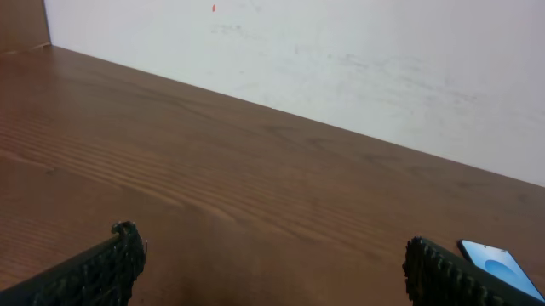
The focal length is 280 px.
Prompt: State the lateral offset of the phone seen at column 489, row 257 with respect to the gripper tips.
Response: For the phone seen at column 489, row 257: 284 mm to the right.

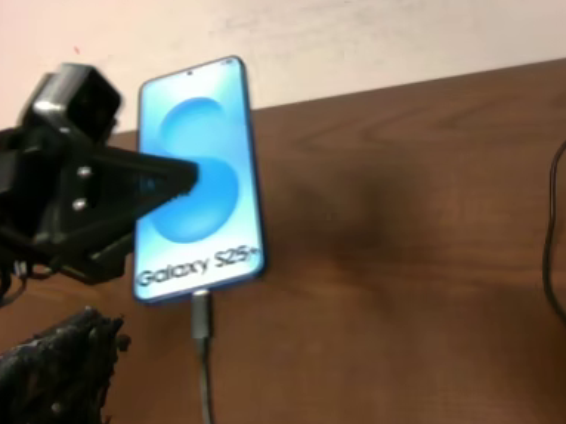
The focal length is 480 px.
Prompt: State the lateral offset of the phone seen at column 198, row 237 with respect to the gripper tips.
Response: For the phone seen at column 198, row 237: 78 mm to the left.

